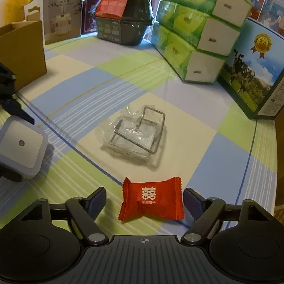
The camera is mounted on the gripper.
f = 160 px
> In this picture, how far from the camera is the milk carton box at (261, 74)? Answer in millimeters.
253 millimeters or so.
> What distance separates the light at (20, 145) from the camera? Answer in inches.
Estimated at 6 inches.
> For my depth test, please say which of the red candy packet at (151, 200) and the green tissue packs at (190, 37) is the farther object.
That would be the green tissue packs.
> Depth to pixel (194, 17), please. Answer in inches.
The camera is 10 inches from pixel (194, 17).
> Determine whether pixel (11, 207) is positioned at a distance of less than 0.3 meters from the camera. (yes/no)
yes
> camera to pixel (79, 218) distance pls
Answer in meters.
Maybe 0.07 meters.
